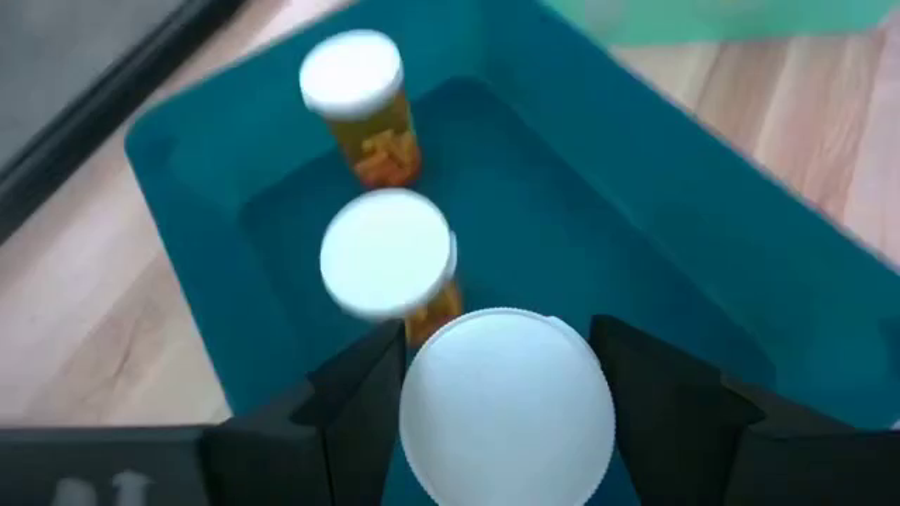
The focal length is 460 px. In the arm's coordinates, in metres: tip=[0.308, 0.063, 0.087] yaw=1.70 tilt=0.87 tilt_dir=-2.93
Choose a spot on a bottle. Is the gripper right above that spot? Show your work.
Bottle: pixel (506, 405)
Spot straight below the gripper: (496, 337)
Gap right in the picture ≈ 0.002 m
Gap up in the picture ≈ -0.018 m
Picture right, in the arm's axes = (cos(yaw), sin(yaw)) = (cos(1.70), sin(1.70)) = (-0.129, 0.992)
Picture up, in the arm's axes = (-sin(yaw), cos(yaw)) = (-0.992, -0.129)
Move = gap right × picture right + gap up × picture up = 0.002 × (-0.129, 0.992) + (-0.018) × (-0.992, -0.129) = (0.018, 0.004) m
New position = tip + move = (0.308, 0.063) + (0.018, 0.004) = (0.326, 0.067) m
Distance to move = √(0.018² + 0.004²) = 0.018 m
Lined up (within 0.02 m)? 0.018 < 0.02, so yes
